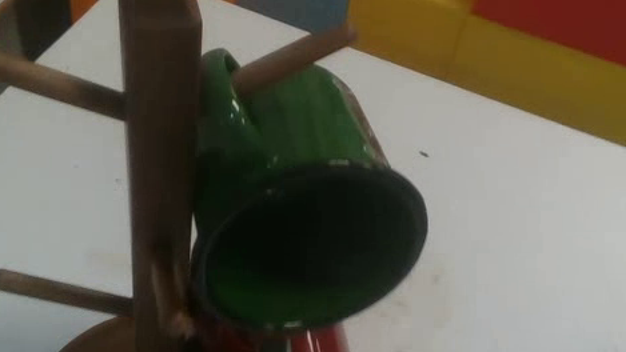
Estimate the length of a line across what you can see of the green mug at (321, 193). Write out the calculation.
True span: about 8.5 cm
Opposite edges: (195, 187), (422, 199)
Span in pixels = sqrt((422 - 195)^2 + (199 - 187)^2) = 227 px
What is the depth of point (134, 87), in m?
0.260
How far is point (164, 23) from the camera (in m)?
0.245
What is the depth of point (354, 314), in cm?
32.7
